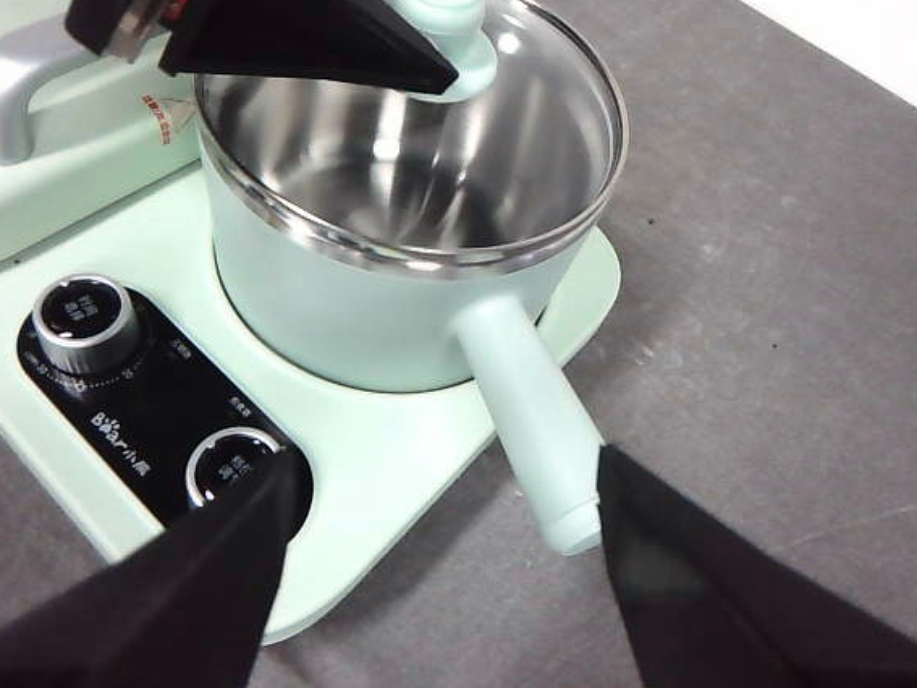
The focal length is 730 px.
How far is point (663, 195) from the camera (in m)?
0.48
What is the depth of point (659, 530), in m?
0.09
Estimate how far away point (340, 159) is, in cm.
31.6
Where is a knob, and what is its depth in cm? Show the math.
Pixel: (84, 319)
Endpoints: (70, 278), (101, 371)
Size in pixels = √((101 − 70)² + (371 − 278)²) = 98 px
Actual size ≈ 3.6 cm
Depth = focal length × actual size / size in pixels = 730 × 3.6 / 98 = 26.8 cm
